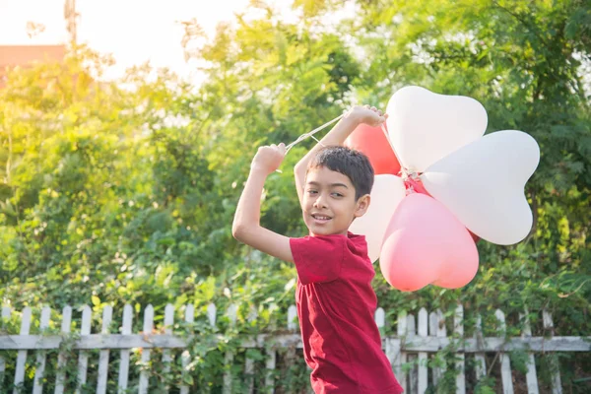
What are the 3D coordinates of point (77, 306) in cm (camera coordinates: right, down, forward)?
(-135, 68, 428)

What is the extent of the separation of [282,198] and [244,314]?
58.7 inches

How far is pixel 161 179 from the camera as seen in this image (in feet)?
18.7

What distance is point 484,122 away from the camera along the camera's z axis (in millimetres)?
2688

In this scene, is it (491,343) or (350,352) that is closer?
(350,352)

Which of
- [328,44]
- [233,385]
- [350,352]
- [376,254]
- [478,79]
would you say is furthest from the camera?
[328,44]

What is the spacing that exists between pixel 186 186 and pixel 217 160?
0.34m

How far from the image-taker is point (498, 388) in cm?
421

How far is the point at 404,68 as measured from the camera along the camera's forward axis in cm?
541

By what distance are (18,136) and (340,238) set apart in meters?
4.48

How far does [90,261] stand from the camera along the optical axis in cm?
495

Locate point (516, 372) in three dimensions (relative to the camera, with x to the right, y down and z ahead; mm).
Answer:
(1447, 1150, 4535)

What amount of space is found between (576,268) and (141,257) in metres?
2.97

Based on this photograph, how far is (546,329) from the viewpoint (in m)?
4.12

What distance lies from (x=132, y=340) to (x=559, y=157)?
292 centimetres

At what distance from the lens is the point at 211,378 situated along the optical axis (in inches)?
151

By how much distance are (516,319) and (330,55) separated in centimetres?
315

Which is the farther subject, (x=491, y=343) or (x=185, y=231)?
(x=185, y=231)

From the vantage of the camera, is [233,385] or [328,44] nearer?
[233,385]

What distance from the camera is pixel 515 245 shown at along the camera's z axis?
4.91m

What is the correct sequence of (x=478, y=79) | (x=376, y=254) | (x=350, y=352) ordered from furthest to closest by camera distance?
(x=478, y=79)
(x=376, y=254)
(x=350, y=352)

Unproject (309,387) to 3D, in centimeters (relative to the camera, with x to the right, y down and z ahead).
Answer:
(8, 108, 393)

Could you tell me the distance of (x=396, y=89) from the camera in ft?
18.1
